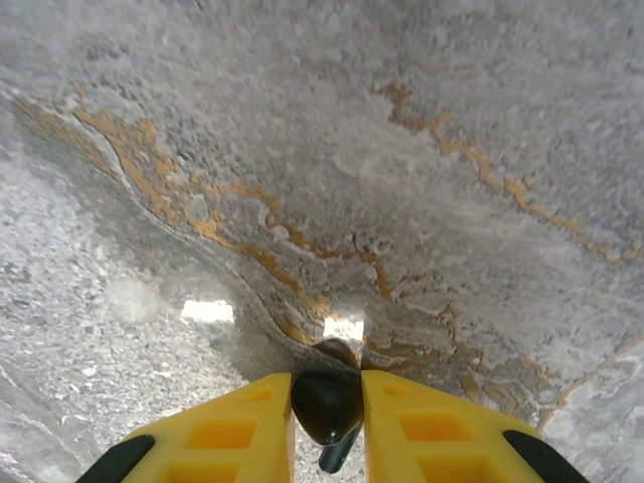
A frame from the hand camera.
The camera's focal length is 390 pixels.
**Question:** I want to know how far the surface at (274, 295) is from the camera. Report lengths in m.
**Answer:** ~0.086 m

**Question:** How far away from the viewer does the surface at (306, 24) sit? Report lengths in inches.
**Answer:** ~2.5 in

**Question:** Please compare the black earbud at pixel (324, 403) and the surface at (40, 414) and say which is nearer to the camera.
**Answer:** the black earbud at pixel (324, 403)

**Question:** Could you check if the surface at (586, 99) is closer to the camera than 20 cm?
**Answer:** yep

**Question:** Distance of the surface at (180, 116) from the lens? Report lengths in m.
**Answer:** ~0.071 m

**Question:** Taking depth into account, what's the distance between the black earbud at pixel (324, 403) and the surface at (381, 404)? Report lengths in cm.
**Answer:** ~1.7 cm

